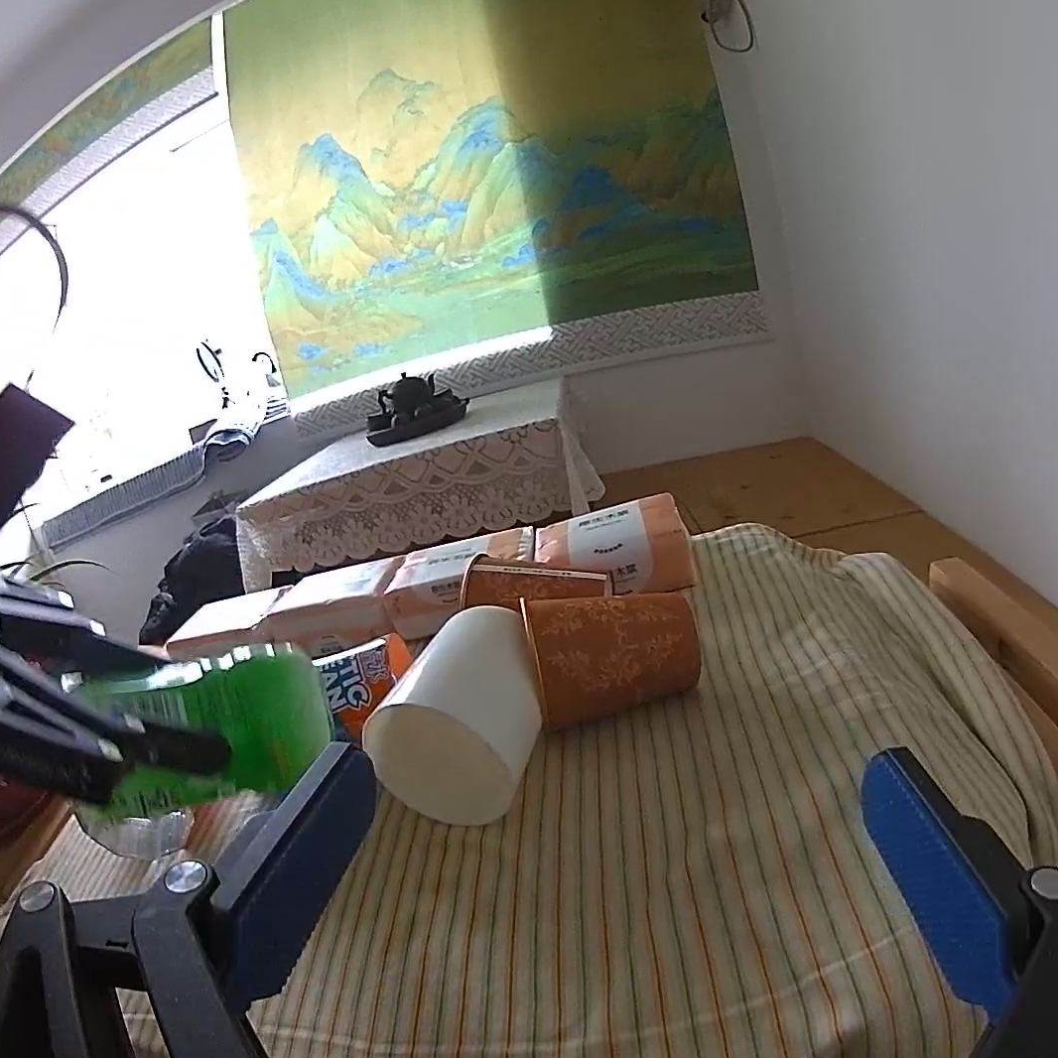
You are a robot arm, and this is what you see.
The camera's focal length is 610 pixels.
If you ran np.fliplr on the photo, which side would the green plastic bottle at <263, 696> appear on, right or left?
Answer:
right
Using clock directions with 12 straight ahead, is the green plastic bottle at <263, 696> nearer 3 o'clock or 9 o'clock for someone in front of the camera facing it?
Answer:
3 o'clock
